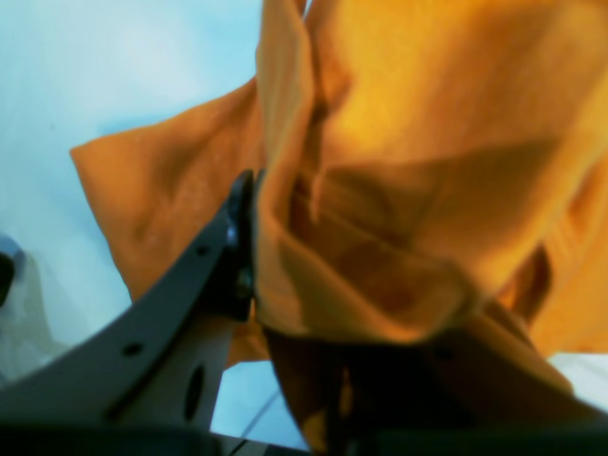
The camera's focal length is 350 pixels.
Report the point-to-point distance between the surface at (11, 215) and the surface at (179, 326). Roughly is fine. Looks like 28 centimetres.
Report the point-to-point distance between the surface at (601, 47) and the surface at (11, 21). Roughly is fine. Looks like 30 centimetres.
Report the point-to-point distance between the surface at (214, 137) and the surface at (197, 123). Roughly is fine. Looks like 1 centimetre.
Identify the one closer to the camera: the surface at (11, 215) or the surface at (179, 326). The surface at (179, 326), by the look of it.
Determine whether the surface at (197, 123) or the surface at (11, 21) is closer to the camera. The closer one is the surface at (197, 123).
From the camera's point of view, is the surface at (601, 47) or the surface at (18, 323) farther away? My answer is the surface at (18, 323).
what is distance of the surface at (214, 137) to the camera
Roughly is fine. Estimated at 17 centimetres.
